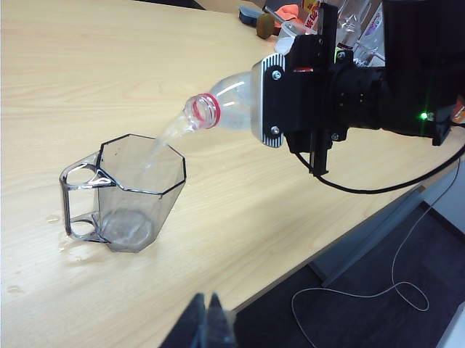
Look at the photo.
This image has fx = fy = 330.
1. To push the bottle located at column 368, row 52 away from the mug, should I put my hand on the right or left side of the bottle located at column 368, row 52, as seen from the camera?
left
2. Which way, right or left in the camera view, would the bottle located at column 368, row 52 need to slide to close the horizontal gap with the mug?
left
3. Were the two exactly the same model, which would appear tinier in this gripper's view, the bottle located at column 368, row 52 or the mug?
the bottle
